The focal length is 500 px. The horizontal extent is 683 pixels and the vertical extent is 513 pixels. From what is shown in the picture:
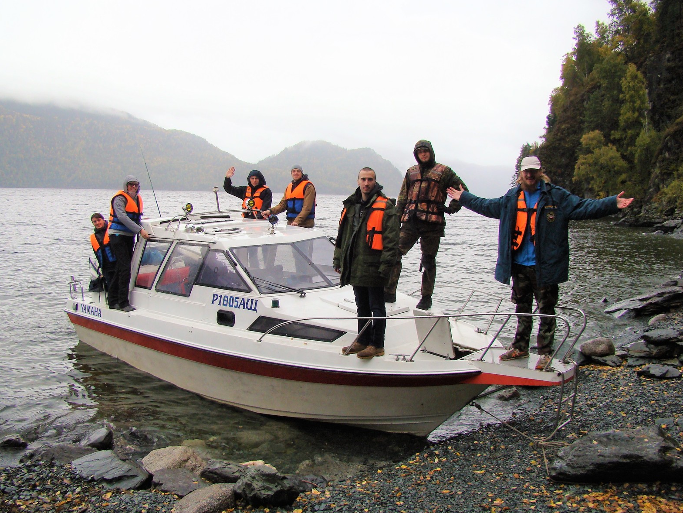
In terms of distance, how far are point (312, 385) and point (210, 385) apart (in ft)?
5.57

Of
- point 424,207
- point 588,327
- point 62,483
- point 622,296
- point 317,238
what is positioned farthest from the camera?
point 622,296

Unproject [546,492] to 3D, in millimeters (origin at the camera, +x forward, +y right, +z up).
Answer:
(3854, 1586, -1825)

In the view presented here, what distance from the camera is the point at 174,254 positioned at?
711cm

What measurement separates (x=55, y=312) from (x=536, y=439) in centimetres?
1151

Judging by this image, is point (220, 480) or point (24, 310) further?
point (24, 310)

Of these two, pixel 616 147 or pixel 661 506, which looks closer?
pixel 661 506

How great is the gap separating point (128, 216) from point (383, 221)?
14.5 ft

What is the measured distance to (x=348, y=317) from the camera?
5486 mm

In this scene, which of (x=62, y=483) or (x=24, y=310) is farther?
(x=24, y=310)

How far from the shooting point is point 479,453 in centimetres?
489

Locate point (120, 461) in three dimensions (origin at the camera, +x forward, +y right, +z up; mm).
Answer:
(4845, -2151, -1993)

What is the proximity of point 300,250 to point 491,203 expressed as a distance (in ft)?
9.29

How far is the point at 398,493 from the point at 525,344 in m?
2.07

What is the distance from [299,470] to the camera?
522 cm

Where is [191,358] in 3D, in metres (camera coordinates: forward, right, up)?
(6.45, -1.94, -1.33)

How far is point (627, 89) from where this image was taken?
5025 cm

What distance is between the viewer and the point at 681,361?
267 inches

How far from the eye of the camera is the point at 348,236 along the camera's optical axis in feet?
17.3

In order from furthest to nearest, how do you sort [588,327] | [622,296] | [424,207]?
[622,296] → [588,327] → [424,207]

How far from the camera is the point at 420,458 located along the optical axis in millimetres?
4999

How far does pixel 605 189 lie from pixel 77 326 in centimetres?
5176

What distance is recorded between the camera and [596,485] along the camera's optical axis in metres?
3.76
